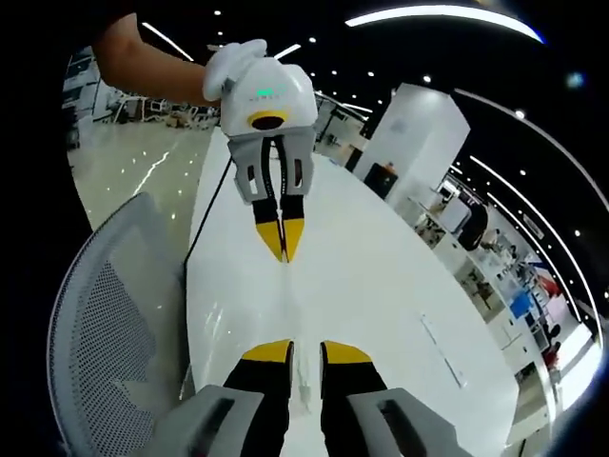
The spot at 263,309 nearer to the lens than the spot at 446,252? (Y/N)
Y.
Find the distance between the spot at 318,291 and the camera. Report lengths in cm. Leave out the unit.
42.0
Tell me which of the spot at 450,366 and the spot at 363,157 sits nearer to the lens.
spot at 450,366
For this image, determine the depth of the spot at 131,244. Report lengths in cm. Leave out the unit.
20.2
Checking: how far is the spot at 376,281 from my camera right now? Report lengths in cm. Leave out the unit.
53.9
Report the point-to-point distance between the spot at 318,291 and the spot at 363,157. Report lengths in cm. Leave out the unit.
292.7
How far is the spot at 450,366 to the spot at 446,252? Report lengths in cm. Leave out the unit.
229.2
